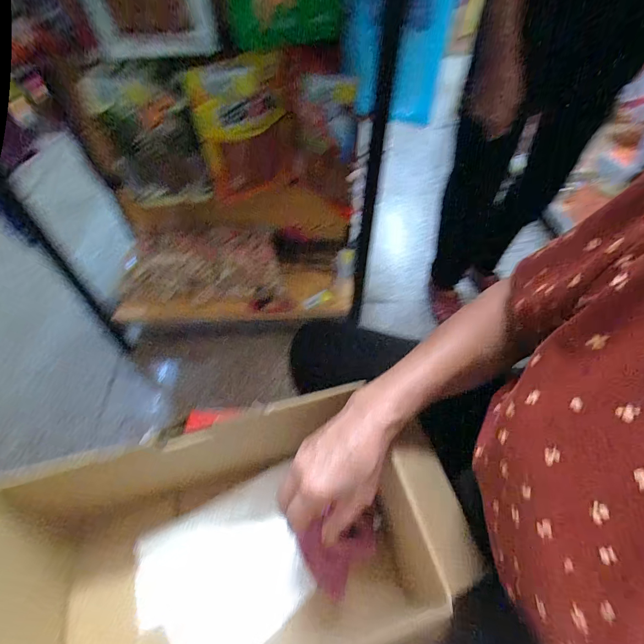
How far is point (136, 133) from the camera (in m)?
0.70
